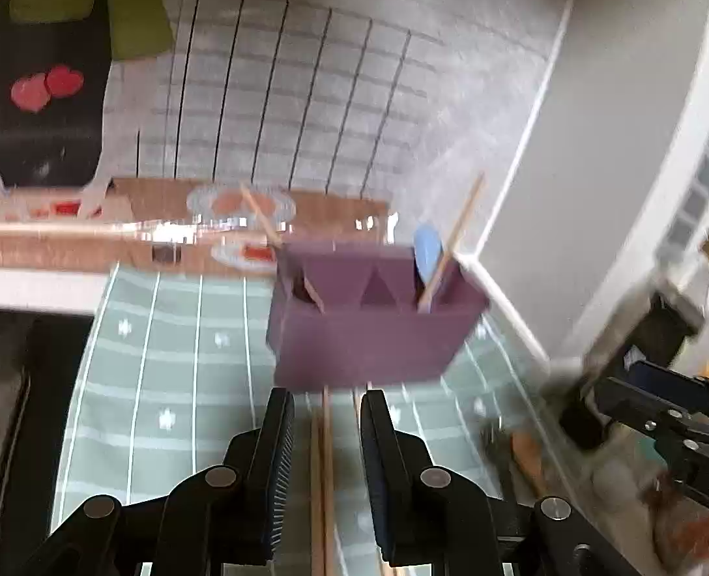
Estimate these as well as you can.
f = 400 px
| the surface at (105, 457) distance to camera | 0.235 meters |
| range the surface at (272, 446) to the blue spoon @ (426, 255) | 0.314 meters |
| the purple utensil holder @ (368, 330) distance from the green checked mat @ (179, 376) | 0.170 meters |
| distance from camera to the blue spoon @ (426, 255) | 0.382 meters |
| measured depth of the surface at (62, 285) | 0.359 meters |
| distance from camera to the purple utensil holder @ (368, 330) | 0.319 meters |
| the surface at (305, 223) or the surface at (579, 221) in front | The surface at (579, 221) |
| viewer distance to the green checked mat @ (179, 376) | 0.324 meters |
